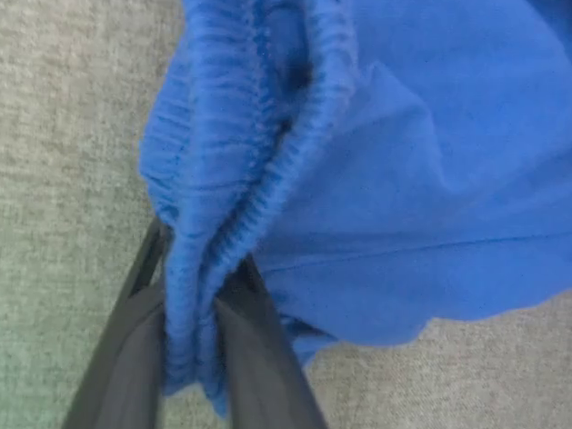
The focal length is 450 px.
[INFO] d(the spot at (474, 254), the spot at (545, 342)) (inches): 2.3
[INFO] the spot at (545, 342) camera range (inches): 6.5
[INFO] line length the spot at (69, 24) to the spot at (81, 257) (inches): 2.0
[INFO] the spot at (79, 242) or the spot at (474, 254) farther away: spot at (474, 254)
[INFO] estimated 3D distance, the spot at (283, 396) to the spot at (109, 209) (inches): 2.1
